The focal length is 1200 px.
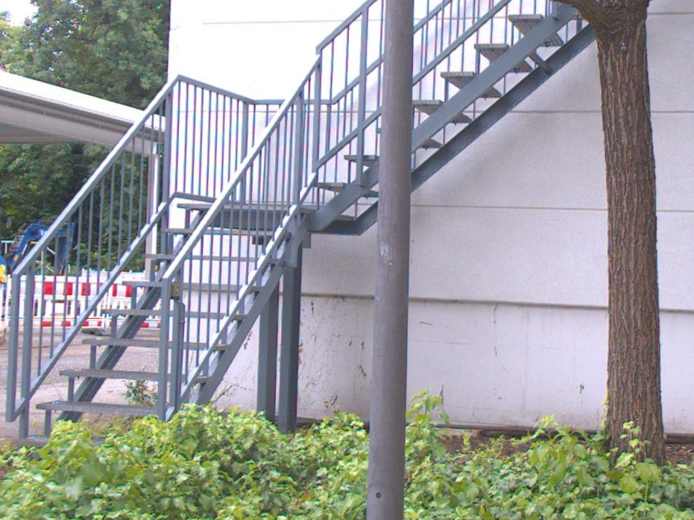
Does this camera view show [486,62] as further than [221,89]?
No

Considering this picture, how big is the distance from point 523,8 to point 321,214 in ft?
7.67

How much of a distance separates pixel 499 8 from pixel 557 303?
239 cm

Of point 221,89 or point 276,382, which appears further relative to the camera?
point 221,89

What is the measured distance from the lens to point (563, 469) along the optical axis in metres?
4.80

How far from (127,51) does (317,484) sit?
3198 centimetres

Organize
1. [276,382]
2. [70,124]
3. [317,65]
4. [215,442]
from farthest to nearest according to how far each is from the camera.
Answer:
[70,124]
[317,65]
[276,382]
[215,442]

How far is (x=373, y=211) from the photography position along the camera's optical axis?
1032 centimetres

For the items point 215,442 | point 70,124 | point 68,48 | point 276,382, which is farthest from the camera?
point 68,48

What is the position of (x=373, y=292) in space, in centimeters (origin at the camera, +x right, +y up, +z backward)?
(23, -27, -1035)

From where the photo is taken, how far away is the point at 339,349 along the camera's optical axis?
10.5 meters

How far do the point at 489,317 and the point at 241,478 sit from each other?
4.18 metres

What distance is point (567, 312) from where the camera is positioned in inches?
383

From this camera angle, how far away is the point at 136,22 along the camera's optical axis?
36994mm

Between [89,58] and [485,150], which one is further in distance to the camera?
[89,58]

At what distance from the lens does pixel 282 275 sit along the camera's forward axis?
8.80 meters

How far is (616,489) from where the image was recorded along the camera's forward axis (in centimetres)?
509

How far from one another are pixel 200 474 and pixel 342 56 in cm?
579

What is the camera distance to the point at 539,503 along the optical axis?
523 cm

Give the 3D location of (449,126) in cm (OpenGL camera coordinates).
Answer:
(76, 95, -895)

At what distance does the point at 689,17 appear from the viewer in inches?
371

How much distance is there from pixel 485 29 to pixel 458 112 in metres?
0.61

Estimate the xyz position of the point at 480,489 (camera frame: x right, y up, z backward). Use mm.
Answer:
(546, -896, -4888)
